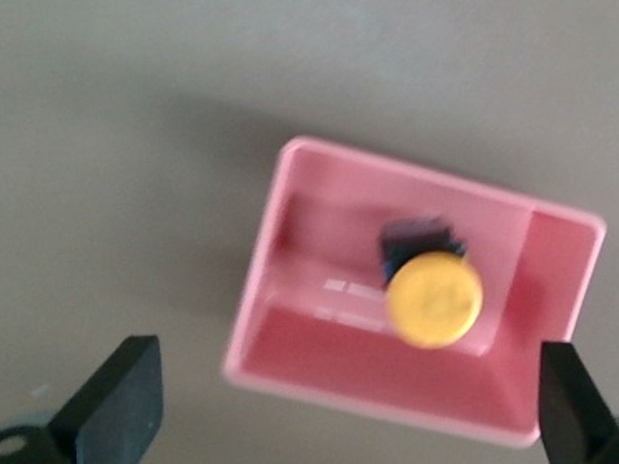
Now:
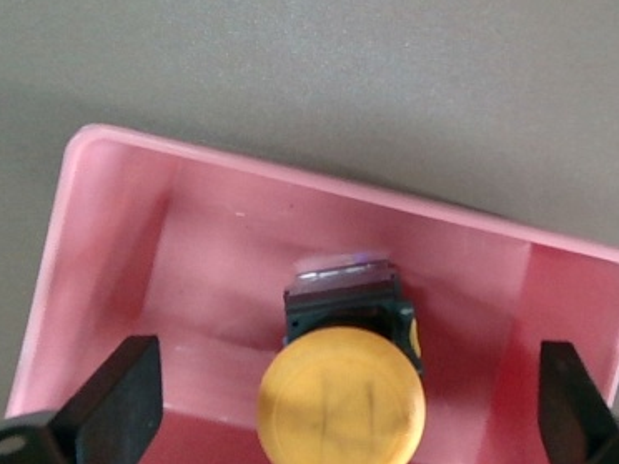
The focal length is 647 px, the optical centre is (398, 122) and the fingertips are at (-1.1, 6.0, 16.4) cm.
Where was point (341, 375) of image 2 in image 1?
[436, 280]
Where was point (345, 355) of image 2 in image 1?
[439, 269]
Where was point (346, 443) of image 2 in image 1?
[437, 317]
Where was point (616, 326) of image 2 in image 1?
[585, 260]
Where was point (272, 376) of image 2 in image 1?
[397, 281]
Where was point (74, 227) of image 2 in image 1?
[283, 198]
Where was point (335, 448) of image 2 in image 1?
[430, 320]
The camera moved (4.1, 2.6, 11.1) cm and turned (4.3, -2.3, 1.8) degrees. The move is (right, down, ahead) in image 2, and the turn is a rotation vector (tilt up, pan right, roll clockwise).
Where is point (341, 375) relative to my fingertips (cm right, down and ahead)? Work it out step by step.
Match in image 1: (436, 280)
Lens distortion: small
Without the rotation = (436, 280) rotated by (-4.3, 2.3, -1.8) degrees = (469, 331)
Parallax in x = 469 − 341 = 128 px
Pixels from centre = 469 − 398 = 71 px
Depth = (focal length × move right − pixels from centre × move ahead) / parallax = (647 × 4.1 − 71 × 11.1) / 128 = (2652.7 − 788.1) / 128 = 1864.6 / 128 = 14.6 cm
Right of the camera = (x − centre x) × depth / focal length = (341 − 398) × 14.6 / 647 = -1.3 cm
Down from the camera = (y − centre y) × depth / focal length = (375 − 122) × 14.6 / 647 = 5.7 cm
From the fingertips = (right, down, depth) − fingertips = (-1.3, 5.7, 14.6) − (-1.1, 6.0, 16.4) = (-0.2, -0.3, -1.8) cm
Between the fingers? yes
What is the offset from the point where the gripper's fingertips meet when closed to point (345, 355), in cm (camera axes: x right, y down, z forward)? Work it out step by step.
Match in image 1: (439, 269)
Lens distortion: small
Without the rotation = (439, 269) rotated by (-4.3, 2.3, -1.8) degrees = (472, 320)
Parallax in x = 472 − 345 = 127 px
Pixels from centre = 472 − 398 = 74 px
Depth = (focal length × move right − pixels from centre × move ahead) / parallax = (647 × 4.1 − 74 × 11.1) / 127 = (2652.7 − 821.4) / 127 = 1831.3 / 127 = 14.4 cm
Right of the camera = (x − centre x) × depth / focal length = (345 − 398) × 14.4 / 647 = -1.2 cm
Down from the camera = (y − centre y) × depth / focal length = (355 − 122) × 14.4 / 647 = 5.2 cm
From the fingertips = (right, down, depth) − fingertips = (-1.2, 5.2, 14.4) − (-1.1, 6.0, 16.4) = (-0.1, -0.8, -2.0) cm
Between the fingers? yes
